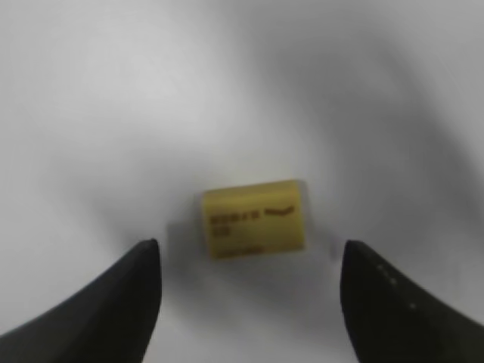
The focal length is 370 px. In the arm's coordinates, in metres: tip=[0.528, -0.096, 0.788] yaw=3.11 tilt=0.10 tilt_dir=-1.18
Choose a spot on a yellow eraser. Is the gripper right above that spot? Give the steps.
Yellow eraser: at (252, 219)
Going straight down, the gripper lands at: (251, 255)
Gap right in the image ≈ 0.000 m
Gap up in the image ≈ 0.018 m
Image right, in the arm's axes = (cos(yaw), sin(yaw)) = (cos(3.11), sin(3.11)) = (-1.000, 0.032)
Image up, in the arm's axes = (-sin(yaw), cos(yaw)) = (-0.032, -1.000)
Move = gap right × image right + gap up × image up = 0.000 × (-1.000, 0.032) + 0.018 × (-0.032, -1.000) = (-0.001, -0.018) m
New position = tip + move = (0.528, -0.096) + (-0.001, -0.018) = (0.527, -0.114) m
Distance to move = √((-0.001)² + (-0.018)²) = 0.018 m
Lined up (within 0.02 m)? 0.018 < 0.02, so yes
